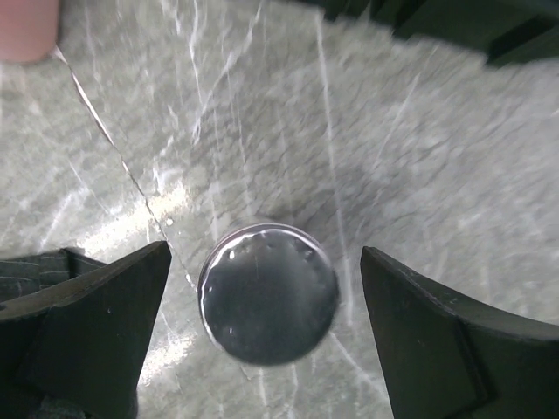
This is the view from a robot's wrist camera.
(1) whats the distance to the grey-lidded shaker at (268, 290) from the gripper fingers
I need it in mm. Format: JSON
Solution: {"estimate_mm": 22}
